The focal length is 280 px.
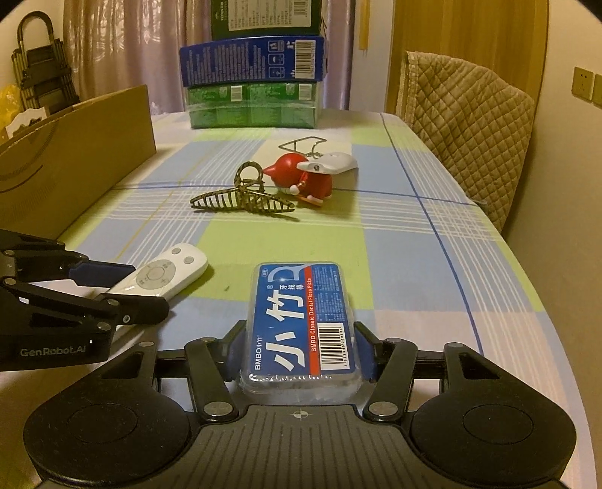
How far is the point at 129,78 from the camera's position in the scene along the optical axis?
1.225m

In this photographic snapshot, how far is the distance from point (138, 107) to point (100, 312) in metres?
0.388

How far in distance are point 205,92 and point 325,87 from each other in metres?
1.074

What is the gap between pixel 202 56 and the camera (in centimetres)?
41.3

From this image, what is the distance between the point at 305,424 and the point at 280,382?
0.054 meters

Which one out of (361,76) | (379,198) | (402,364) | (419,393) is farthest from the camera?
(361,76)

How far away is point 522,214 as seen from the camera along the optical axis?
0.692 meters

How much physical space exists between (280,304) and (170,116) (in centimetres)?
75.2

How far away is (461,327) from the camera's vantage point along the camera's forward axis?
17.4 cm

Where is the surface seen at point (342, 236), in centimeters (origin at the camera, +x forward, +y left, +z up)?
(25.2, -3.8, 2.2)

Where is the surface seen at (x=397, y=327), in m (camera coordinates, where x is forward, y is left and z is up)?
(0.177, -0.064, -0.044)

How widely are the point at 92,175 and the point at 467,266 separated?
0.449 meters

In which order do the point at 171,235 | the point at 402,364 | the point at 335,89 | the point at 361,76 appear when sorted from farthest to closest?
the point at 335,89
the point at 361,76
the point at 171,235
the point at 402,364

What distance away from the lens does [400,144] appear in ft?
1.514

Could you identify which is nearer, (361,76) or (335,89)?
(361,76)

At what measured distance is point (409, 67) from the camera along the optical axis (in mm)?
518

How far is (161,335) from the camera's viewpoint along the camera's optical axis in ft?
0.550

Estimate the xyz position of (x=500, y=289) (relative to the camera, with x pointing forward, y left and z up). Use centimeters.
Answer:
(20.1, -17.5, -2.5)

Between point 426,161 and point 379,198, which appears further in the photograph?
point 426,161

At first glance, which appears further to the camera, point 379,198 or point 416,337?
point 379,198

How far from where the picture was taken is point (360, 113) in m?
0.630

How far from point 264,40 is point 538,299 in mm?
551

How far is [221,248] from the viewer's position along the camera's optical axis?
0.237 metres
